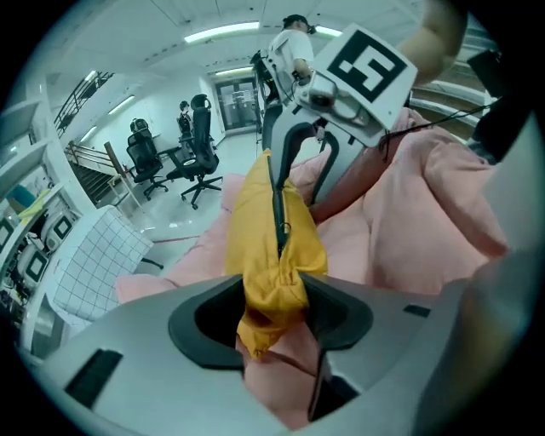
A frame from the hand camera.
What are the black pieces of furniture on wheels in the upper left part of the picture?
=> Office chairs
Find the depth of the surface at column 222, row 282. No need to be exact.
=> approximately 3 inches
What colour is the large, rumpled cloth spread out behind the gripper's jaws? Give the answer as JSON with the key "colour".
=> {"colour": "pink"}
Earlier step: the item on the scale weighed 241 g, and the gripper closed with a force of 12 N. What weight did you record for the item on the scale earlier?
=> 241 g
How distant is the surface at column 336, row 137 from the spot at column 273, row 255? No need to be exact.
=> approximately 6 inches
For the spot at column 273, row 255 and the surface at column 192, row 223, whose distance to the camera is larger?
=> the surface at column 192, row 223
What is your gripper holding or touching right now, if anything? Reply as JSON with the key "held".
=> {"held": "yellow fabric item"}
